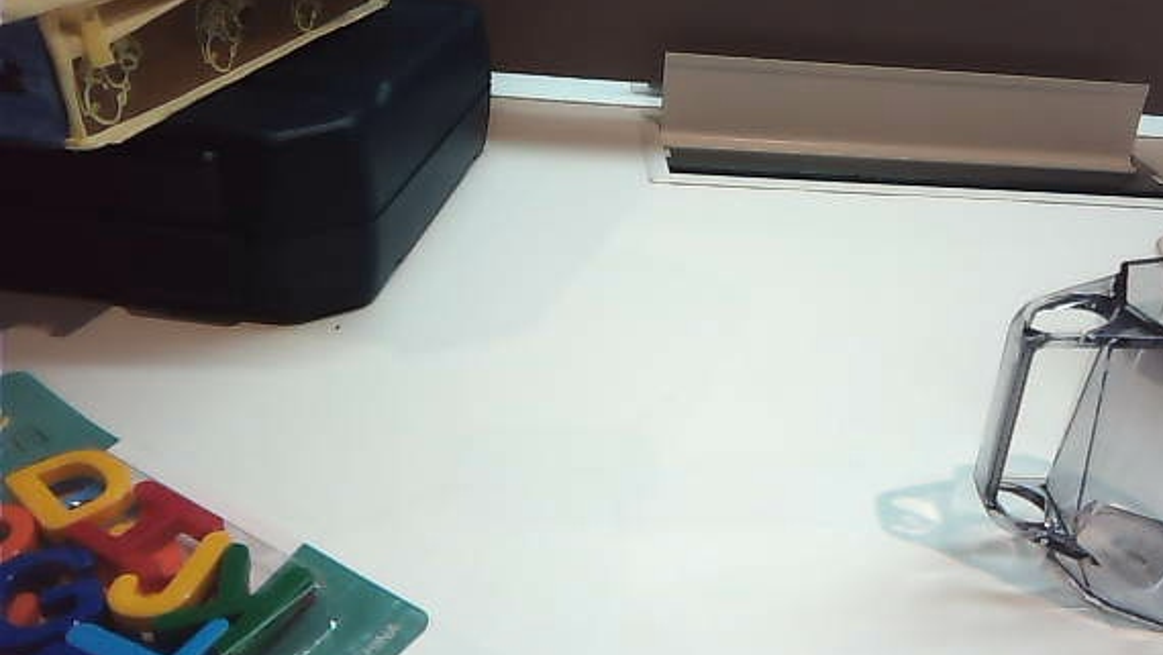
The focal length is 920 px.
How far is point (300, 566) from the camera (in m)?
0.246
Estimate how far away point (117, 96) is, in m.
0.346
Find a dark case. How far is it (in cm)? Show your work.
Location: (278, 198)
Endpoints: (218, 93), (304, 320)
Apparent span = sqrt((304 - 218)^2 + (320 - 93)^2) = 243 px
Physical span ≈ 10.0 cm
Distance from the camera = focal length * physical span / apparent span = 920 * 10.0 / 243 = 37.9 cm
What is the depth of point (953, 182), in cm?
64.6
